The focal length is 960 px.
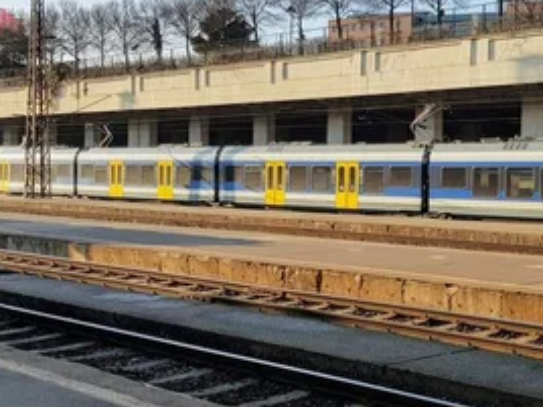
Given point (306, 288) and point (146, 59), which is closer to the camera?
point (306, 288)

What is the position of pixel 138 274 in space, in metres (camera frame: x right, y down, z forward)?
(-2.22, 1.21, 16.67)

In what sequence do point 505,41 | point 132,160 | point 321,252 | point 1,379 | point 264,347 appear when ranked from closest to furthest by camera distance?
point 1,379
point 264,347
point 321,252
point 505,41
point 132,160

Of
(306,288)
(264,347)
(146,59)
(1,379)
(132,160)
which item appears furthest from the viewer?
(146,59)

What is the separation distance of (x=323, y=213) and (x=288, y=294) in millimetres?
23664

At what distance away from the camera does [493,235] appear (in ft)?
78.0

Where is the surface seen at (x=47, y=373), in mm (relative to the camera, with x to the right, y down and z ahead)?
(-1908, 1469, 8542)

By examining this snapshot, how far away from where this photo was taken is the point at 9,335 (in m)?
11.4

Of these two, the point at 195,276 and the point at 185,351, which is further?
the point at 195,276

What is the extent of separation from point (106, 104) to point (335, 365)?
49.9 meters

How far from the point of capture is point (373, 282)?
47.5ft

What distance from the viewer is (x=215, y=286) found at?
1497cm

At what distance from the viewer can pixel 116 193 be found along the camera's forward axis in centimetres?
4762

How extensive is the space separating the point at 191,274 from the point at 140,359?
26.5ft

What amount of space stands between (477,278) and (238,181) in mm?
26282

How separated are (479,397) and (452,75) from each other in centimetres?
3278

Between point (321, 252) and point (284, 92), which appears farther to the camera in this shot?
point (284, 92)

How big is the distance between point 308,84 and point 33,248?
81.0 feet

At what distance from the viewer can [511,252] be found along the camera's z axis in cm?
2165

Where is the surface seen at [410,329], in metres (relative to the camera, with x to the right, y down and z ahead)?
(1.56, 1.42, 10.68)

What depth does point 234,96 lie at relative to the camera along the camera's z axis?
4974 cm

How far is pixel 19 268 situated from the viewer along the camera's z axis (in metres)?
18.2

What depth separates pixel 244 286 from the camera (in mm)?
14884
